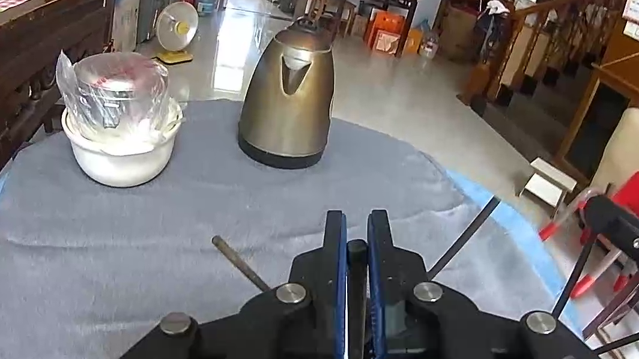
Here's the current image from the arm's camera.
Q1. How far is the white bowl at (116, 170) away from the bronze kettle at (286, 111)?
1) 10.6 cm
2) 26.3 cm
3) 16.7 cm
A1. 2

Q2. the depth at the white bowl at (116, 170)?
1) 40.2 cm
2) 63.9 cm
A2. 1

Q3. Quick question, how long is the bronze kettle?
1) 38.1 cm
2) 24.3 cm
3) 9.8 cm
4) 15.4 cm
A3. 2

Q4. In the real world, how wide is the bronze kettle?
1) 13.2 cm
2) 22.2 cm
A4. 1

Q5. Depth estimate for the bronze kettle, please.
1) 54.8 cm
2) 95.4 cm
A5. 1

